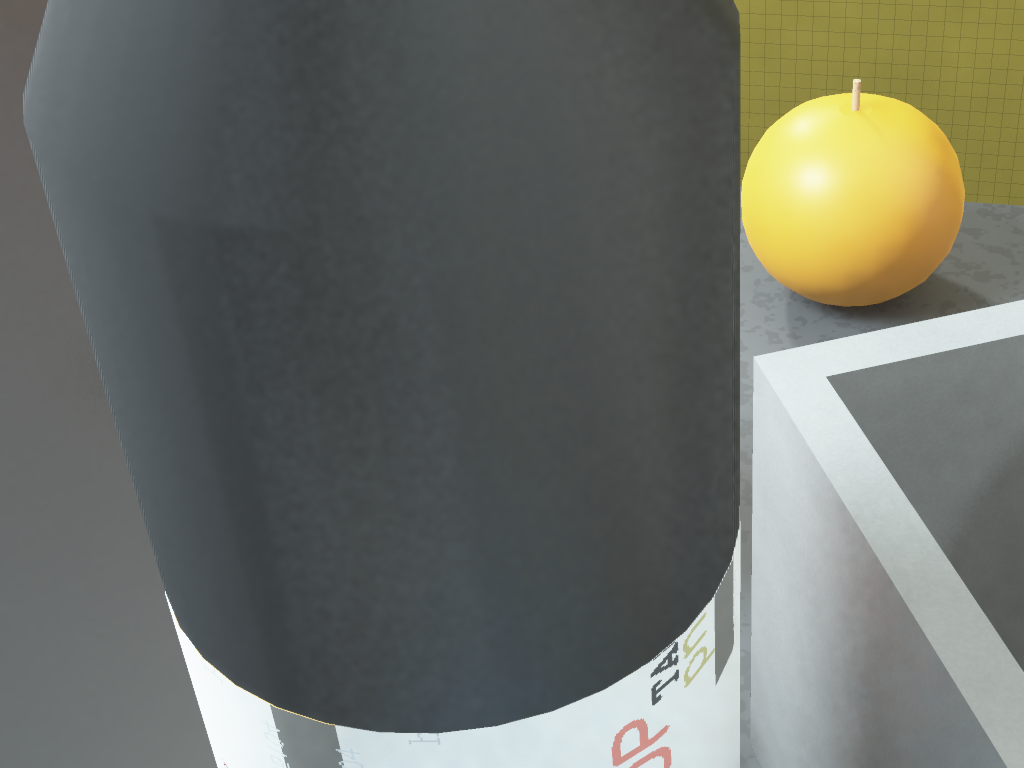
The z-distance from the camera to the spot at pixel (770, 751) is 37.9 centimetres.
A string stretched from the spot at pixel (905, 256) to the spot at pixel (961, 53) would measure 38.8 centimetres.
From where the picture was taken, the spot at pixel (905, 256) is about 50.6 centimetres away.
